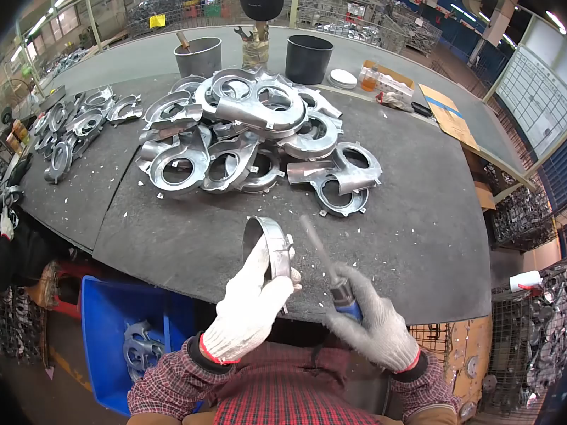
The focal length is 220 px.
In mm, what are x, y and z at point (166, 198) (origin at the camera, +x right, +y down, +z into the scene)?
(-299, -36, 499)

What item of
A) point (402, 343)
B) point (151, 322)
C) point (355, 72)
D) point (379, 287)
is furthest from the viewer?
point (355, 72)

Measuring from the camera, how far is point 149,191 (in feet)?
1.66

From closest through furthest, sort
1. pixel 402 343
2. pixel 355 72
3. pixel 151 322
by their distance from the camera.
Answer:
pixel 402 343, pixel 151 322, pixel 355 72

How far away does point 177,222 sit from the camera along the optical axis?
18.70 inches

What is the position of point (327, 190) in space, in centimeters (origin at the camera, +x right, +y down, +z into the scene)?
(11.2, -5.6, 54.6)

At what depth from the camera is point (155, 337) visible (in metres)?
0.72

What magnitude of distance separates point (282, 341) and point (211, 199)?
412mm

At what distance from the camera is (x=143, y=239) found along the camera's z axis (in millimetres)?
450

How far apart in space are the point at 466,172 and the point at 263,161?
80.7cm

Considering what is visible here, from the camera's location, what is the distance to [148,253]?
0.43 meters

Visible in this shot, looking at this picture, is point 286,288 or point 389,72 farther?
point 389,72

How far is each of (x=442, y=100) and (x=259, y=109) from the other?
1.16 metres

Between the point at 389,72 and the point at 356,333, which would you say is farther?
the point at 389,72

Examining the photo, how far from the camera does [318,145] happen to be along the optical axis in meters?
0.48

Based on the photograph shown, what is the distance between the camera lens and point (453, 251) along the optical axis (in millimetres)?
503

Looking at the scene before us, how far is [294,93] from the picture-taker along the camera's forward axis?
483 millimetres

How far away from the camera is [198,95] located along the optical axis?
0.50 m

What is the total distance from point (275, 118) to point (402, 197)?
1.362 ft

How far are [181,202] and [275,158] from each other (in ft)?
0.86

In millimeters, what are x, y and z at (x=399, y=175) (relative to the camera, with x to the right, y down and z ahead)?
(356, -114, 597)

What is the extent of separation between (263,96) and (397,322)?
1.874 ft
